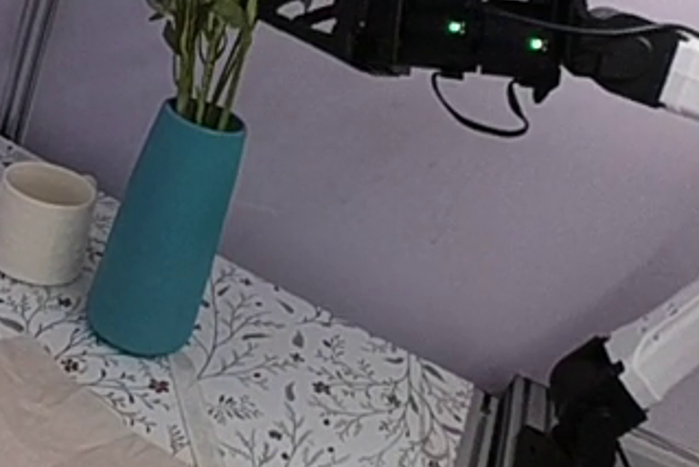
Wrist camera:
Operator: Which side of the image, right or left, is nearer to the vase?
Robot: Left
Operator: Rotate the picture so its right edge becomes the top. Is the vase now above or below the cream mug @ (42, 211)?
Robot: Above
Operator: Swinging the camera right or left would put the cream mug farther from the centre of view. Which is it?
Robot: Right
